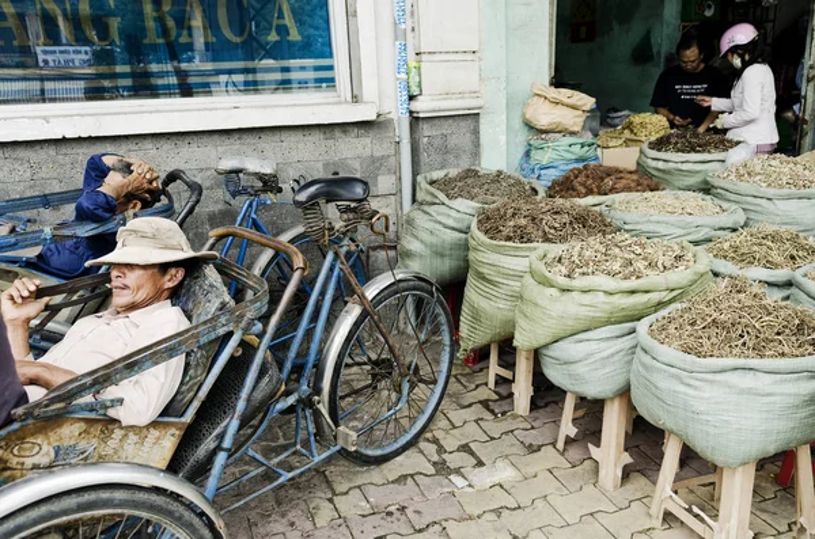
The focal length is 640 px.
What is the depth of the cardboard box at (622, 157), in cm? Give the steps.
Endpoints: (600, 157), (638, 157)
Real size ≈ 33.5 cm
Size in the image = 638 − 600 = 38 px
Depth = focal length × real size ÷ size in the image = 640 × 33.5 ÷ 38 = 564.2 cm
